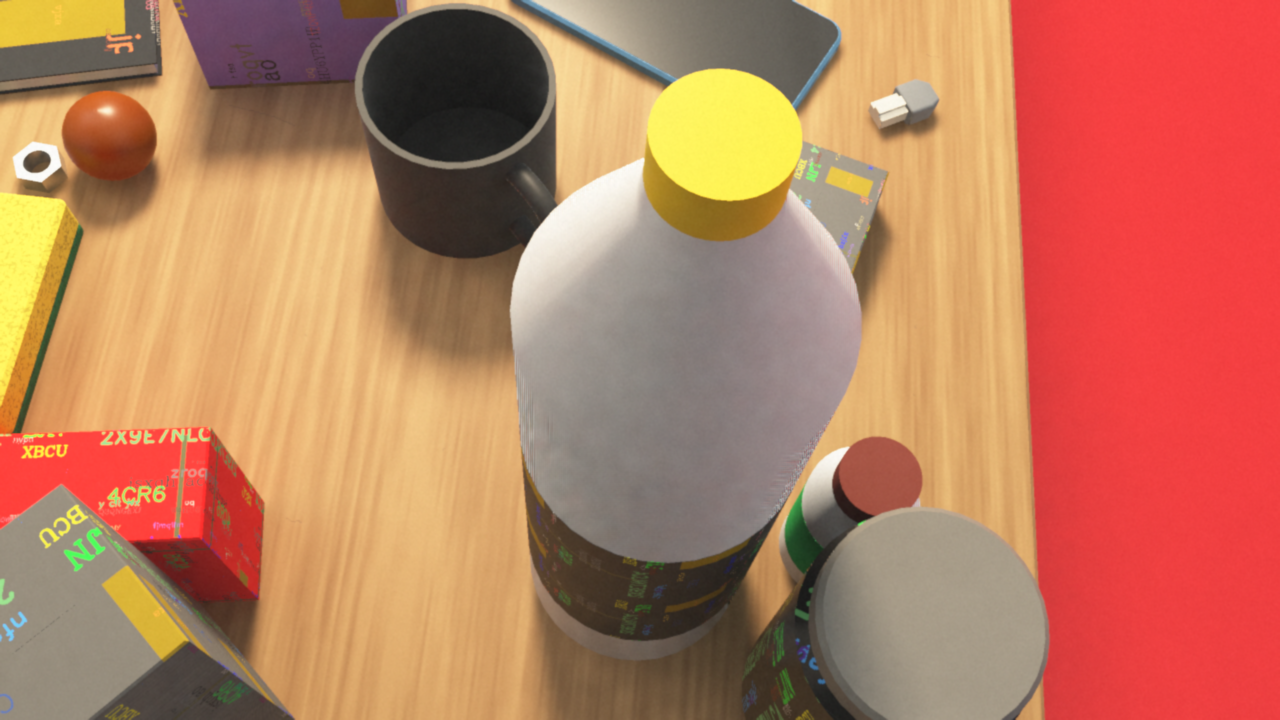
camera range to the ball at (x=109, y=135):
0.553 m
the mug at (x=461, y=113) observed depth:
0.606 m
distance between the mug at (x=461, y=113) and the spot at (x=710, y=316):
0.368 m
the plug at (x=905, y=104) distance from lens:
0.615 m
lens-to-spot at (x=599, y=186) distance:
0.297 m
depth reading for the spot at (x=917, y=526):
0.384 m
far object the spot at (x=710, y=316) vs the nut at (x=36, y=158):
The nut at (x=36, y=158)
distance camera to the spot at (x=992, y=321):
0.582 m
